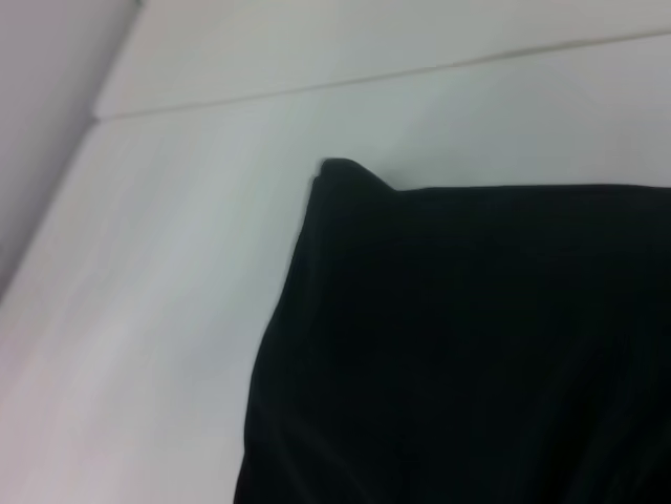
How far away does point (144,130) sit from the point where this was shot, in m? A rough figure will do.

0.69 metres

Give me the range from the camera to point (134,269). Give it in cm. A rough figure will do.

57 centimetres

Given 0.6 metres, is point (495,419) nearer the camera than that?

yes

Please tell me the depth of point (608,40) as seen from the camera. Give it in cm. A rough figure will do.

35 centimetres

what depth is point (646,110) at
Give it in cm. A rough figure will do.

32 centimetres

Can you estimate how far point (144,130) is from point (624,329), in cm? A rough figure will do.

56 centimetres

